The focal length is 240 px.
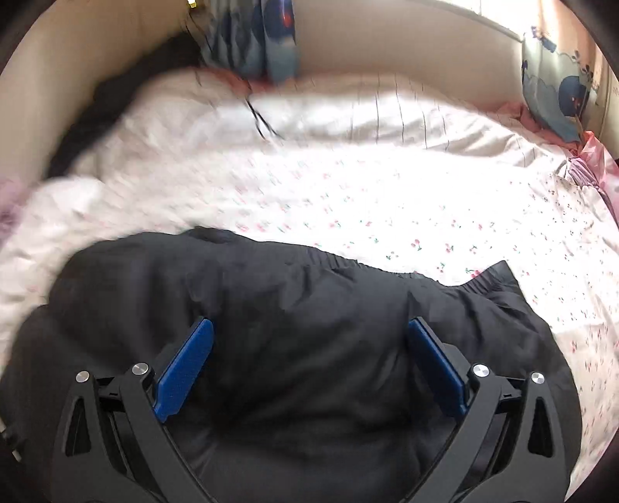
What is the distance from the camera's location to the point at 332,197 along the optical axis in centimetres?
32.1

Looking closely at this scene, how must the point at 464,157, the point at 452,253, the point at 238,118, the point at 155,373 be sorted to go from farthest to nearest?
the point at 238,118 > the point at 464,157 > the point at 452,253 > the point at 155,373

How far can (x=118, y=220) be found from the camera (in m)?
0.339

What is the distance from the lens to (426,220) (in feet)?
0.916

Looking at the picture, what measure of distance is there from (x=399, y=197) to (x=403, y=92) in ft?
1.472

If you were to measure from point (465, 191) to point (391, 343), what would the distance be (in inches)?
12.82

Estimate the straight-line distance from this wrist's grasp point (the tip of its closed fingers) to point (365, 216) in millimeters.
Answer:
196

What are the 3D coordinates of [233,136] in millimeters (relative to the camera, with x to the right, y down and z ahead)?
(-162, -254, 468)

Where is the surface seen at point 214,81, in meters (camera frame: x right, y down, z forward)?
(-0.300, -0.558, 0.594)

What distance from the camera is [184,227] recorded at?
0.314 meters

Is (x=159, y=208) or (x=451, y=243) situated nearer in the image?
(x=451, y=243)

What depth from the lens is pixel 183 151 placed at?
0.466 m

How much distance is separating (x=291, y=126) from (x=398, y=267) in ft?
1.267

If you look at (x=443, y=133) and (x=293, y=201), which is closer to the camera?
(x=293, y=201)

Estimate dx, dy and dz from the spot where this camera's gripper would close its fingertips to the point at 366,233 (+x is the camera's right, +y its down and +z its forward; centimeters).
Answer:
(6.8, -5.8, 14.3)

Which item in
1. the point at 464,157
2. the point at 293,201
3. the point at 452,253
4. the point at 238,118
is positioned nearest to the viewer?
the point at 452,253

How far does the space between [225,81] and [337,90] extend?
14.73 inches

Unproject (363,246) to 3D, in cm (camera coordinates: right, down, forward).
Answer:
(6.2, -0.6, 26.0)

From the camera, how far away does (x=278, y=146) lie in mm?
438

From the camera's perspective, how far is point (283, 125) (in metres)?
0.471

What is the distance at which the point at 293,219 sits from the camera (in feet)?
0.981

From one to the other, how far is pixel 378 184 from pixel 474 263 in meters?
0.178

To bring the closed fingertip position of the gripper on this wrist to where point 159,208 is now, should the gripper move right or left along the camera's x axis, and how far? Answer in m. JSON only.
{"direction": "left", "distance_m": 0.254}

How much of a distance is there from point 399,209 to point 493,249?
141 millimetres

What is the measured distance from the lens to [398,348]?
0.114m

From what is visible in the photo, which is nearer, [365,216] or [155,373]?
[155,373]

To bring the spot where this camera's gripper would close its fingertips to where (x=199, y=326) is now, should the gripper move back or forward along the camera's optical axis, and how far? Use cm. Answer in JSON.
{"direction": "back", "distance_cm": 2.6}
